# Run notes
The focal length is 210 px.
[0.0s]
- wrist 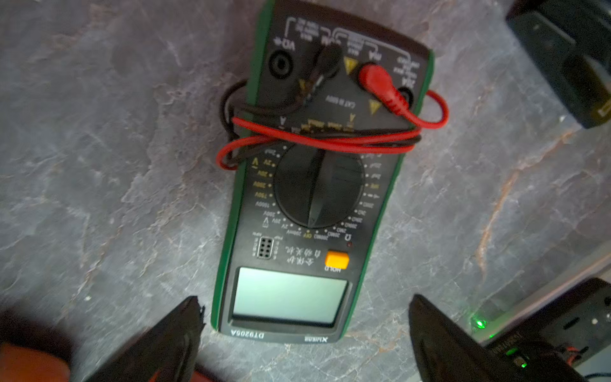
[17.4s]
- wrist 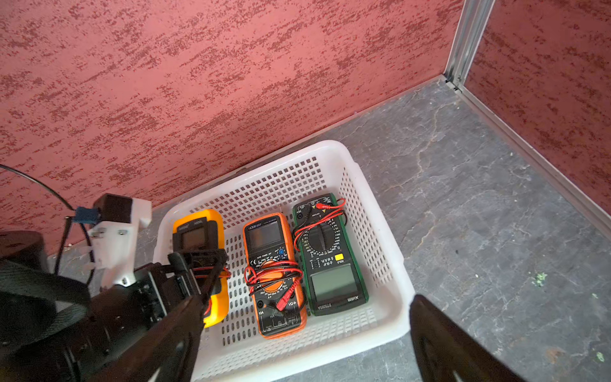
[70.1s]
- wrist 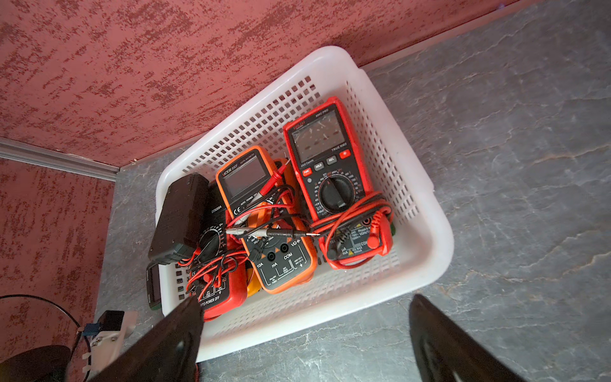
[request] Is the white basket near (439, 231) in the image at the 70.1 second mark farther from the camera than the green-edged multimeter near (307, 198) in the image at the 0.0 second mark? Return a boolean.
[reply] True
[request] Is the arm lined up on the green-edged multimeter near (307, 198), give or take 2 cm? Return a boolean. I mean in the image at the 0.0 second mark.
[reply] False
